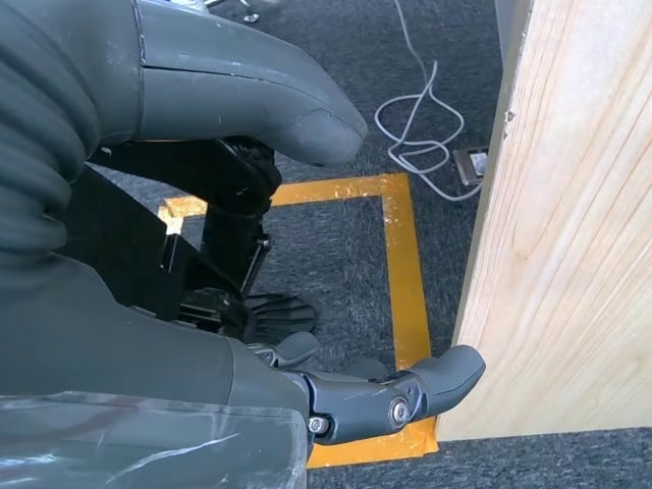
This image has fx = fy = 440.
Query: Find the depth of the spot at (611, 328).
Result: ~385 mm
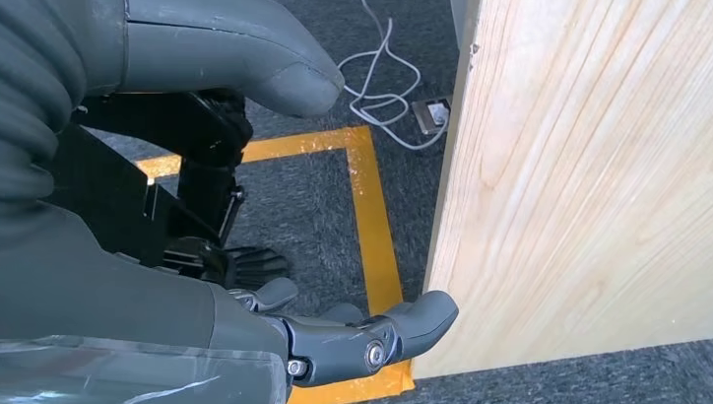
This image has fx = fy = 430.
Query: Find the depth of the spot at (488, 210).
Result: ~338 mm
